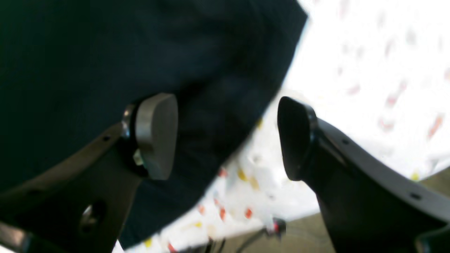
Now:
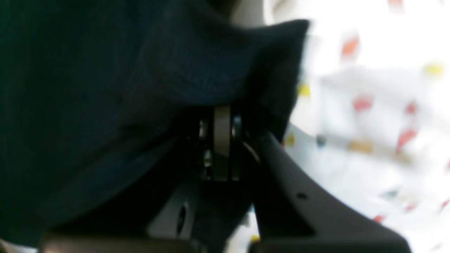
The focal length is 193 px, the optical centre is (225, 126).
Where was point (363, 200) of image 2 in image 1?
[325, 61]
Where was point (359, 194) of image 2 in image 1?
[321, 57]
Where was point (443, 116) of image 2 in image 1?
out of view
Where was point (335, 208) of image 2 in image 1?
on the gripper
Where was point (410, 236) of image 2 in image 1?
[360, 81]
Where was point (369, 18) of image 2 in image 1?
out of view
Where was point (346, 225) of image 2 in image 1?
on the gripper
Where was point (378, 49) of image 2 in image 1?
out of view
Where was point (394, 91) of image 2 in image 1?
out of view
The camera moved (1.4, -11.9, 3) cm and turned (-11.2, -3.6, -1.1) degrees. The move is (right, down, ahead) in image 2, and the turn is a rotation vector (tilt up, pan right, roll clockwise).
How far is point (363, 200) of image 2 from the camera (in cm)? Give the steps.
Match in image 1: (325, 61)
Lens distortion: small
Corrected for the turn = (325, 61) rotated by (11.2, 3.6, 1.1) degrees = (353, 14)
Shift in y = 14 − 200 = -186 px
Pixels from centre = 14 − 126 = -112 px
Depth = (focal length × move down − pixels from centre × move ahead) / shift = (193 × (-11.9) − (-112) × 3) / (-186) = (-2296.7 − (-336)) / (-186) = -1960.7 / (-186) = 10.5 cm
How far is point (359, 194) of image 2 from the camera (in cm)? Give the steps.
Match in image 1: (321, 57)
Lens distortion: small
Corrected for the turn = (321, 57) rotated by (11.2, 3.6, 1.1) degrees = (349, 9)
Shift in y = 9 − 194 = -185 px
Pixels from centre = 9 − 126 = -117 px
Depth = (focal length × move down − pixels from centre × move ahead) / shift = (193 × (-11.9) − (-117) × 3) / (-185) = (-2296.7 − (-351)) / (-185) = -1945.7 / (-185) = 10.5 cm
